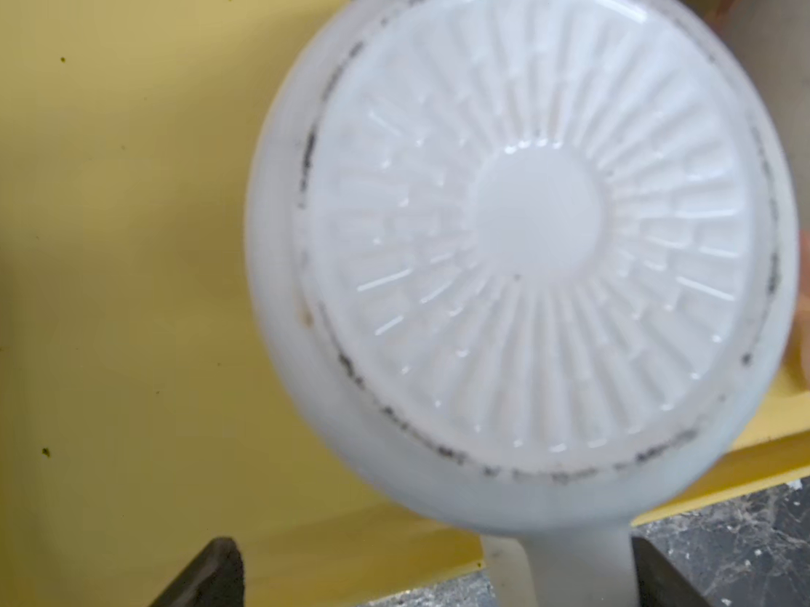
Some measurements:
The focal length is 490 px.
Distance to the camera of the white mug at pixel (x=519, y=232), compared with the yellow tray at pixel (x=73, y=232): closer.
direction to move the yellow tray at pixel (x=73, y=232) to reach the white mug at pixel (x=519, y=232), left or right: right
